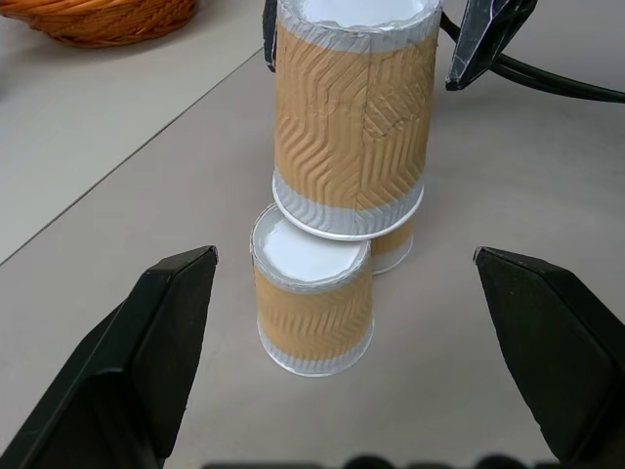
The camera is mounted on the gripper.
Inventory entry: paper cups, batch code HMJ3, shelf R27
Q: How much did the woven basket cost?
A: The photo can't tell us that.
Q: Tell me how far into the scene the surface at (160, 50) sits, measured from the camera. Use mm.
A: 429 millimetres
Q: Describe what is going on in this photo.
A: Tan cup-like objects with pale grey bands are stacked on a grey surface, with one resting on top of others. Dark gripper fingers reach in from both sides, and more black parts and cables show near the top. Part of an orange woven basket is in the upper left corner.
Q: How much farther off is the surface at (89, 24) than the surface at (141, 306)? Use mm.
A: 324 millimetres
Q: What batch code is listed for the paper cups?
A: HMJ3
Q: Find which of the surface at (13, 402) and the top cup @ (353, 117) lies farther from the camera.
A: the surface at (13, 402)
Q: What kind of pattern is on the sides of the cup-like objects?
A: Zigzag or wavy ridges
